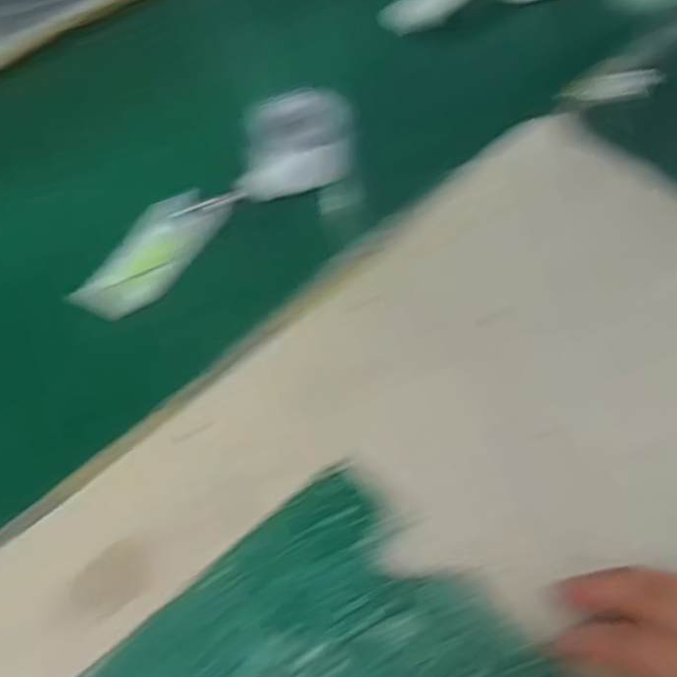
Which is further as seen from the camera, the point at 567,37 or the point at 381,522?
the point at 567,37

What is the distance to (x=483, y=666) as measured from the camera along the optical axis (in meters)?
0.351

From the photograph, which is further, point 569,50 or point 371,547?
point 569,50

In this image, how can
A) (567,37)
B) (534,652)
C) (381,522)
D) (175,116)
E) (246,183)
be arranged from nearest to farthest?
1. (534,652)
2. (381,522)
3. (246,183)
4. (175,116)
5. (567,37)

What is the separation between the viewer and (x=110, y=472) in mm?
415

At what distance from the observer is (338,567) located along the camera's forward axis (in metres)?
0.378

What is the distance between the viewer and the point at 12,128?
0.797 metres

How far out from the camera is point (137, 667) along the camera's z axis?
348 mm

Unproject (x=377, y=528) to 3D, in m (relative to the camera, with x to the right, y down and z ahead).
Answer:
(0.021, 0.103, 0.393)

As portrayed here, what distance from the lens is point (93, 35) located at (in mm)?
793

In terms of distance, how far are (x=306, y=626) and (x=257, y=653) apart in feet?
0.089

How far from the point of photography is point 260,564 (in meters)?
0.378

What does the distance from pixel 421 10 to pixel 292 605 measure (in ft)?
1.885

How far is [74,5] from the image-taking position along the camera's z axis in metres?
0.715

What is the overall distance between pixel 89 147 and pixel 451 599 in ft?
2.301

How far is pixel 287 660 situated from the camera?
353 millimetres

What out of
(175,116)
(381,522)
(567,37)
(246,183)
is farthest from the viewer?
(567,37)

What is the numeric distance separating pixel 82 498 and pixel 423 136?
910mm

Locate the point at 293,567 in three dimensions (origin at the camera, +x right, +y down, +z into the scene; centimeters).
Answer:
(-2.4, 12.0, 37.7)

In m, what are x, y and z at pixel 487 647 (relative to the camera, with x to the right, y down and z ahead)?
(0.073, 0.151, 0.355)

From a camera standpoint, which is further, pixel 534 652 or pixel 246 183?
pixel 246 183

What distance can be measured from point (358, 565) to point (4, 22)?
0.613 meters

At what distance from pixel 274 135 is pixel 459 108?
2.159ft
